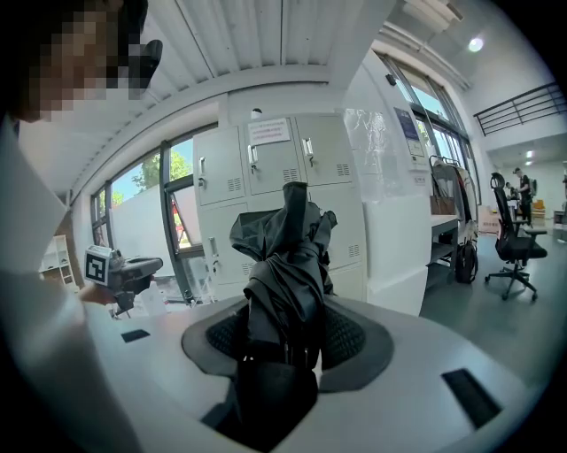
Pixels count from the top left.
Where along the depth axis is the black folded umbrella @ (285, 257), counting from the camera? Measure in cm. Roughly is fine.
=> about 10 centimetres
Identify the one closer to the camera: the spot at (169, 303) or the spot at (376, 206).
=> the spot at (376, 206)
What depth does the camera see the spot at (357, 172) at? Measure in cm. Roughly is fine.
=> about 72 centimetres
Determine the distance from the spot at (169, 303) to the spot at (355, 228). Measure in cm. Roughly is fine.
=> about 245 centimetres
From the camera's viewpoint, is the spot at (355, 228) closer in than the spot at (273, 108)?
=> yep
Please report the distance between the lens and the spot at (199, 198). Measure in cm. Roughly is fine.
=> about 67 centimetres
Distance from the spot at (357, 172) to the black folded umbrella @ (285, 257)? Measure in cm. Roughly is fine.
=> about 84 centimetres
